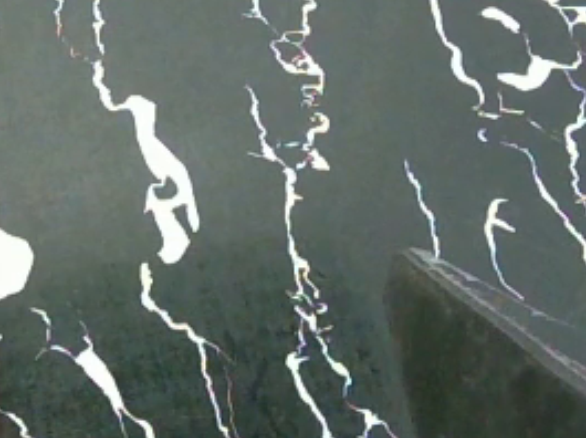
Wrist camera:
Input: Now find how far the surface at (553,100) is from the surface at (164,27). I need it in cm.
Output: From the surface at (164,27) to the surface at (553,100) it is 11.2 cm.
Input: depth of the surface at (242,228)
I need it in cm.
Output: In this image, the depth of the surface at (242,228) is roughly 23.0 cm.
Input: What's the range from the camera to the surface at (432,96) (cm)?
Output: The camera is separated from the surface at (432,96) by 25.1 cm.
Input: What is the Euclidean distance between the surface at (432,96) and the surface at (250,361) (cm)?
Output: The straight-line distance between the surface at (432,96) and the surface at (250,361) is 9.2 cm.
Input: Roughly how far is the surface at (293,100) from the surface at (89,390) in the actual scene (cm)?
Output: Measured in 3D, the distance from the surface at (293,100) to the surface at (89,390) is 9.8 cm.
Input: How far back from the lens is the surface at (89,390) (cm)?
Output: From where the picture was taken, the surface at (89,390) is about 20.9 cm away.
